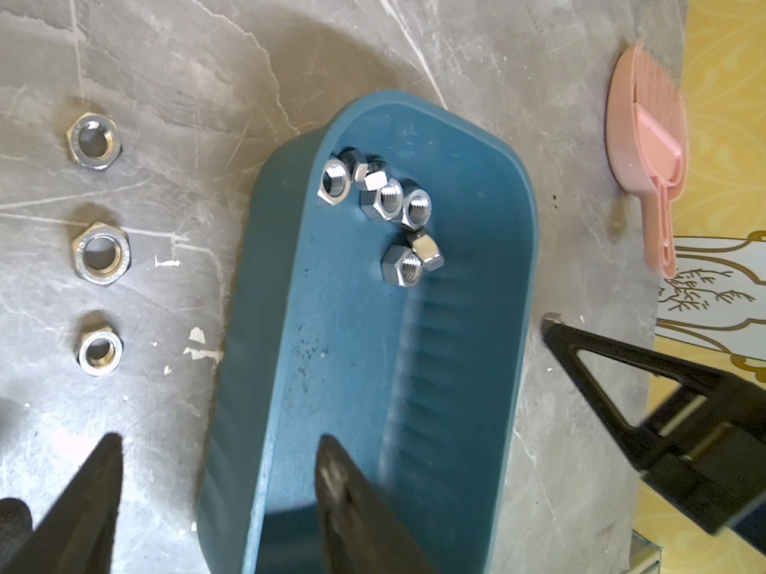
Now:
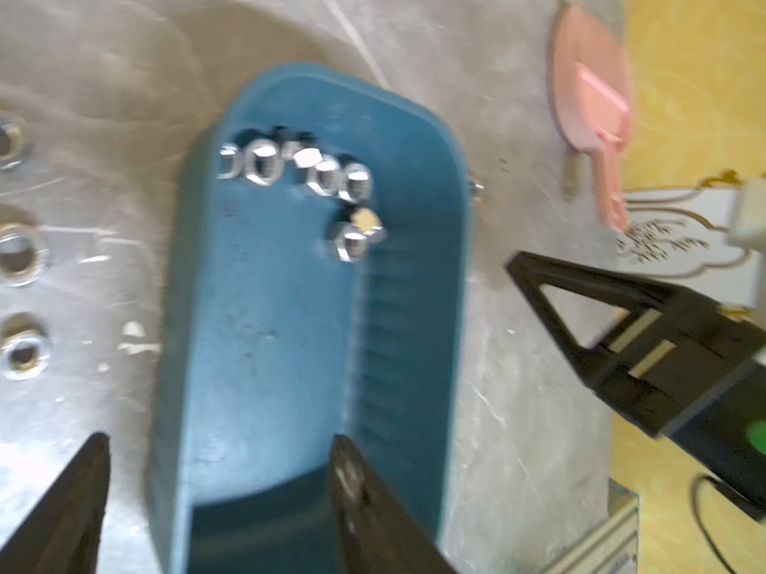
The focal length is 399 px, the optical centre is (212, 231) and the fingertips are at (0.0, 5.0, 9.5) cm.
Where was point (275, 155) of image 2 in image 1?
[345, 176]
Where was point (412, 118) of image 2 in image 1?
[491, 152]
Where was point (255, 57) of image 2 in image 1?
[330, 77]
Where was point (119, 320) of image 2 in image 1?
[185, 325]
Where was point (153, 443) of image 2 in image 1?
[210, 449]
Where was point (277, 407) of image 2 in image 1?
[324, 424]
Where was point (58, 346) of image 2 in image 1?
[128, 346]
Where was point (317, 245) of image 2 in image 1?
[373, 267]
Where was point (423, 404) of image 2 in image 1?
[472, 436]
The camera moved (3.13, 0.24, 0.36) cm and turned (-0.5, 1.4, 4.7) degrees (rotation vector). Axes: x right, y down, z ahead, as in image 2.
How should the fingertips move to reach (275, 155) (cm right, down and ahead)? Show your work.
Same point in image 1: (345, 176)
Lens distortion: small
Without the rotation = (345, 176) rotated by (0.5, -1.4, -4.7) degrees = (329, 163)
Parallax in x = 329 − 275 = 54 px
Pixels from centre = 329 − 212 = 117 px
Depth = (focal length × move right − pixels from centre × move ahead) / parallax = (399 × 3.13 − 117 × 0.36) / 54 = (1248.87 − 42.12) / 54 = 1206.75 / 54 = 22.3 cm
Right of the camera ≈ 3.6 cm
Down from the camera ≈ -4.0 cm
From the fingertips = (right, down, depth) − fingertips = (3.6, -4.0, 22.3) − (0.0, 5.0, 9.5) = (3.6, -9.0, 12.8) cm
Is that point where the fingertips would close? no
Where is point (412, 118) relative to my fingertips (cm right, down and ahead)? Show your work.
Same point in image 1: (491, 152)
Lens distortion: small
Without the rotation = (491, 152) rotated by (0.5, -1.4, -4.7) degrees = (470, 128)
Parallax in x = 470 − 412 = 58 px
Pixels from centre = 470 − 212 = 258 px
Depth = (focal length × move right − pixels from centre × move ahead) / parallax = (399 × 3.13 − 258 × 0.36) / 58 = (1248.87 − 92.88) / 58 = 1155.99 / 58 = 19.9 cm
Right of the camera ≈ 9.9 cm
Down from the camera ≈ -5.3 cm
From the fingertips = (right, down, depth) − fingertips = (9.9, -5.3, 19.9) − (0.0, 5.0, 9.5) = (9.9, -10.3, 10.4) cm
Is that point where the fingertips would close? no
